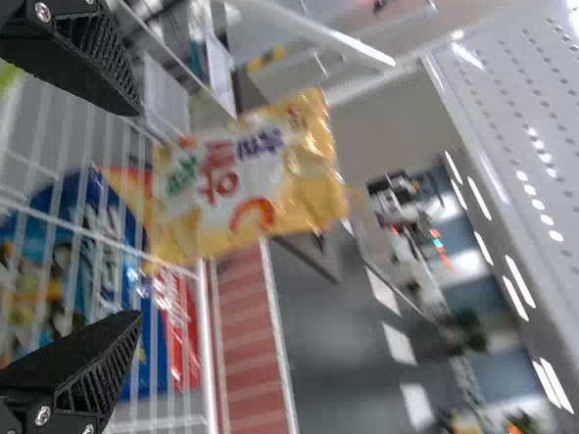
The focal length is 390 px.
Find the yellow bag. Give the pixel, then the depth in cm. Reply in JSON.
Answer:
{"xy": [246, 178], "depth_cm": 40.3}

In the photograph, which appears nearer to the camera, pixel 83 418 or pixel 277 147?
pixel 83 418

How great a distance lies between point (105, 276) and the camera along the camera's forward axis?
1.368 ft

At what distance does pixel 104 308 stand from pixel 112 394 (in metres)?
0.311

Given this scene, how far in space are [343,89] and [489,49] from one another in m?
0.176

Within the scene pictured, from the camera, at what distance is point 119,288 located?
0.419 meters

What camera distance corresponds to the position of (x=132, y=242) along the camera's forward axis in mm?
442

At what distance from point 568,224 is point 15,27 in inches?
15.41

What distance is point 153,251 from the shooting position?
429 mm

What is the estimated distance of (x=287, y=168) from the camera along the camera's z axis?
39.5 centimetres

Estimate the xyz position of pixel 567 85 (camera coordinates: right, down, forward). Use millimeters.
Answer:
(279, -132, 377)

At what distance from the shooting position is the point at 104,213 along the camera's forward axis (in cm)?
44.0

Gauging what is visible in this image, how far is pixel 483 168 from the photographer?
0.373 meters

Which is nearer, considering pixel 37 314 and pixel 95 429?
pixel 95 429

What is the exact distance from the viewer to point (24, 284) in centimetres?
40.9

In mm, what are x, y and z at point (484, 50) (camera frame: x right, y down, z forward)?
(223, -191, 433)

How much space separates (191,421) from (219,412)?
3.2 cm

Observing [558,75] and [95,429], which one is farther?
[558,75]
